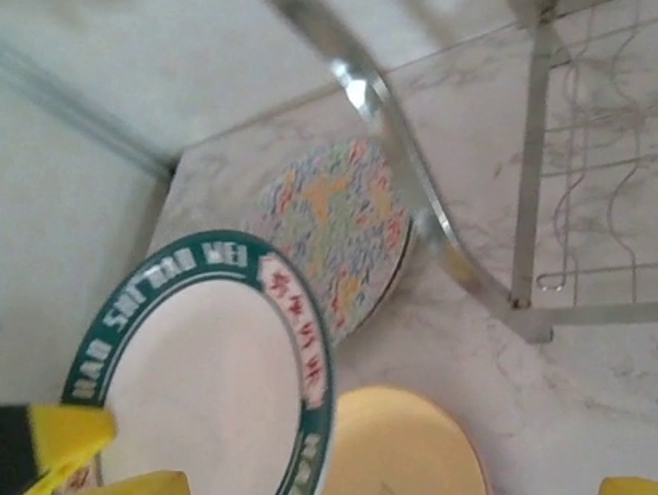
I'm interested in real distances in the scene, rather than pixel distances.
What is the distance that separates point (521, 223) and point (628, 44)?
0.634ft

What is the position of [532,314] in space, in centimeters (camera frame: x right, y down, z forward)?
(13.1, 4.3, 39.3)

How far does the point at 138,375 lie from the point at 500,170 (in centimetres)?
35.2

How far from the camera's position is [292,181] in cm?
71.4

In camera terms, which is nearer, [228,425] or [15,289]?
[228,425]

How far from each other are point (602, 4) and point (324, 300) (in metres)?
0.349

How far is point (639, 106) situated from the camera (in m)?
0.478

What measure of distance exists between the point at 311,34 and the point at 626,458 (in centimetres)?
31.0

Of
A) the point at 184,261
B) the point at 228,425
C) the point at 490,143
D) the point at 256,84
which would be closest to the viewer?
the point at 228,425

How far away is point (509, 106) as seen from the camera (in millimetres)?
572

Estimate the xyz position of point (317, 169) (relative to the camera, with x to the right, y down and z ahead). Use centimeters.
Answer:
(-1.1, -8.5, 69.4)

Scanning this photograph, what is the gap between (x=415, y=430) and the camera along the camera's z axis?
0.460 m

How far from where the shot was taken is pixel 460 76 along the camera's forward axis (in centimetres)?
63.8

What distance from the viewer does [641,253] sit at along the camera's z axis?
42.4cm

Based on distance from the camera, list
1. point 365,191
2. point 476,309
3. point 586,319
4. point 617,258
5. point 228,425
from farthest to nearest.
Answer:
1. point 365,191
2. point 476,309
3. point 617,258
4. point 586,319
5. point 228,425

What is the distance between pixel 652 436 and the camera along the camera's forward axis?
0.367 m

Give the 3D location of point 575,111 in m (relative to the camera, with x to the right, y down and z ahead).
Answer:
(0.209, -0.116, 0.518)

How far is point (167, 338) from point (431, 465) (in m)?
0.219

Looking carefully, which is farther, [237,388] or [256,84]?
[256,84]

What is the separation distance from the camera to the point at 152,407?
0.326 metres

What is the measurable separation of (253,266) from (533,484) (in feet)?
0.816

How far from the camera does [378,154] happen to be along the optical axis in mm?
632

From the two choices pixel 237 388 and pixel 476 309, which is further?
pixel 476 309
